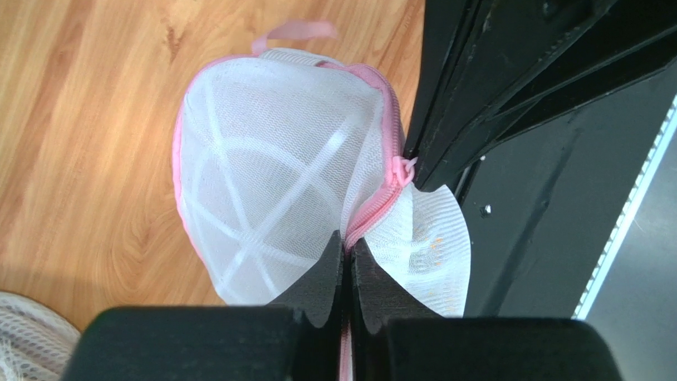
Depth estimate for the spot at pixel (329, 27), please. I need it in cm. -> It's about 25.2 cm away.
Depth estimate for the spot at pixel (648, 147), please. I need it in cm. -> It's about 26.3 cm away.
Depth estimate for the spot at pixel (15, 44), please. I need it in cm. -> It's about 24.6 cm away.
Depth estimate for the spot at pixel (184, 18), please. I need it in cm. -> It's about 24.8 cm away.
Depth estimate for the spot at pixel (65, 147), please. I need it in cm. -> It's about 25.2 cm away.
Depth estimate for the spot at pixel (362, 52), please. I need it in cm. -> It's about 25.4 cm away.
